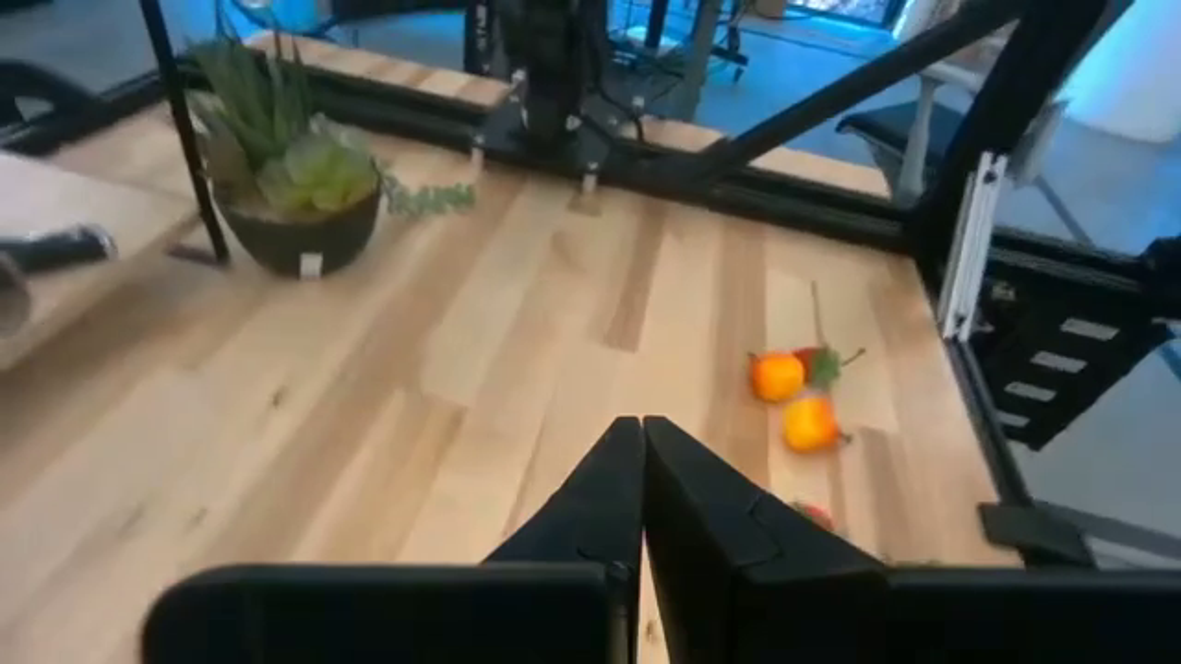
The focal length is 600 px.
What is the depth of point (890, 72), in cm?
45.6
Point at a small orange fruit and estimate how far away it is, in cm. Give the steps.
Pixel: (777, 367)
Edges: (751, 377), (805, 377)
Size in the image = 805 - 751 = 54 px
Real size ≈ 3.3 cm
Distance from the camera = focal length · real size / size in the image = 600 · 3.3 / 54 = 36.7 cm
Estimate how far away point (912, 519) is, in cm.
33.5
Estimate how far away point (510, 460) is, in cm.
32.6
